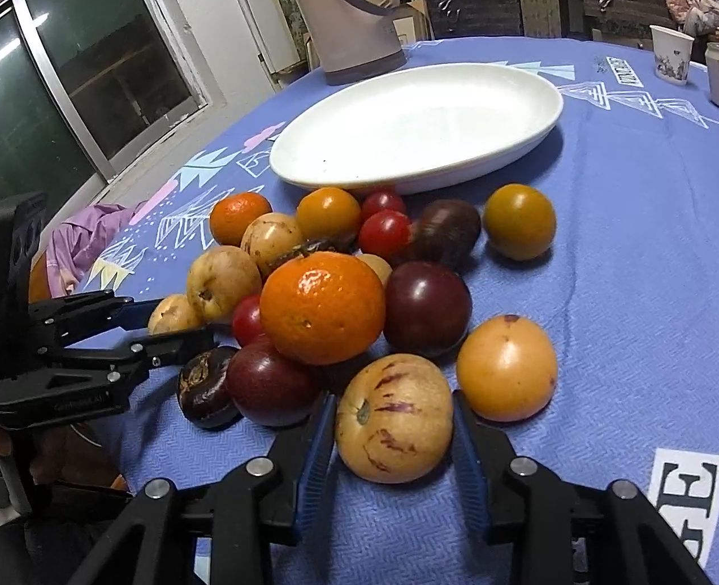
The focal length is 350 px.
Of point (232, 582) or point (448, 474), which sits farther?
point (448, 474)

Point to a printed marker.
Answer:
(689,500)

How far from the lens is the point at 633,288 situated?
0.128 m

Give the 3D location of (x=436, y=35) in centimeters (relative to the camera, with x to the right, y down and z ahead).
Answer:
(30.3, -113.2, 118.5)

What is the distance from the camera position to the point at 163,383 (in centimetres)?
18.8

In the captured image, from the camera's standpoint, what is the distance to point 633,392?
101mm

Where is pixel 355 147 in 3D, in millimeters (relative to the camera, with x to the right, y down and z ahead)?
(-6, -132, 300)

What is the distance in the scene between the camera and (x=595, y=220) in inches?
6.45

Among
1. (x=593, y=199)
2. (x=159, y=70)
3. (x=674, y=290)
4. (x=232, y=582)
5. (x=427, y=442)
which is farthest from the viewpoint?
(x=159, y=70)

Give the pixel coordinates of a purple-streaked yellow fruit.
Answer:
(392, 417)

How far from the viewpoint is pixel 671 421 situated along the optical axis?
8.5cm

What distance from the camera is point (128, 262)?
1.134 feet

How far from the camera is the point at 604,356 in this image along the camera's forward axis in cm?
11.5

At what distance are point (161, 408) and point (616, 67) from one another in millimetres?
666

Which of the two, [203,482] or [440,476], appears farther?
[203,482]

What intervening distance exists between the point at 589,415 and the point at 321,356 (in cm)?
10.3

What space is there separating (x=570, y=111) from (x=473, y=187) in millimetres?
171

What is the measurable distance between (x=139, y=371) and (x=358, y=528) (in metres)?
0.129

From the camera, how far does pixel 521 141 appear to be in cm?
17.6

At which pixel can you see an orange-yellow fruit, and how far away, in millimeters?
(506,367), 105 millimeters
